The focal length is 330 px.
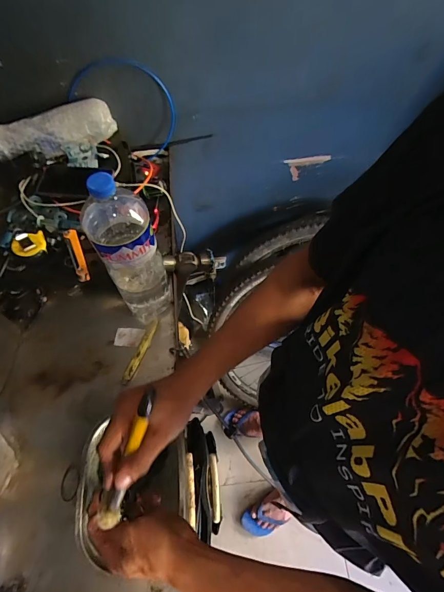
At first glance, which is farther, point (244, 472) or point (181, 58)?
point (244, 472)

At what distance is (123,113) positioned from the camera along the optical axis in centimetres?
74.8

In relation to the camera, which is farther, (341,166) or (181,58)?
(341,166)

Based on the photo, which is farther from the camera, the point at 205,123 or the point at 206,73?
the point at 205,123

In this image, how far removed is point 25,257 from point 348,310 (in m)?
0.587

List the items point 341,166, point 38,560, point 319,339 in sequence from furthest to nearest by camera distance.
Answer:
point 341,166, point 38,560, point 319,339

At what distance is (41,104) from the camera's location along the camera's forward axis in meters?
0.737

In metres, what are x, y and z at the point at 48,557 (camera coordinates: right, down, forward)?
(-0.252, 0.379, 0.479)

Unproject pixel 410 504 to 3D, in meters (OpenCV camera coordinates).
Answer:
(0.132, 0.146, 0.231)

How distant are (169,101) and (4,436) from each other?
73.3cm

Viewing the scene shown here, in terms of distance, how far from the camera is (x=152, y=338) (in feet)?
2.029

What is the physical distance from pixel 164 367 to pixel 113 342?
0.111 metres

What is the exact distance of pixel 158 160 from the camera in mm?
831

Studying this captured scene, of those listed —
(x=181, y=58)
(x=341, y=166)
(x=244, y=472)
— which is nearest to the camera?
(x=181, y=58)

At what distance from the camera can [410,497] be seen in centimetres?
23.2

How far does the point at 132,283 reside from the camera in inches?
23.99

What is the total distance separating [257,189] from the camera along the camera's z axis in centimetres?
100.9

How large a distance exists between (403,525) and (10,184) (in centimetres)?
85.4

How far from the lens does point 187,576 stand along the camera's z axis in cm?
34.7

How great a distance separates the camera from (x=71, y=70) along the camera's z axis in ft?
2.214

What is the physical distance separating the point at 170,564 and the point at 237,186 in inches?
35.47

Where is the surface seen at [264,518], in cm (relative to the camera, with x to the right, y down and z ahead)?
(15.1, 78.8, 116.9)

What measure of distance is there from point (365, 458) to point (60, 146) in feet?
2.533
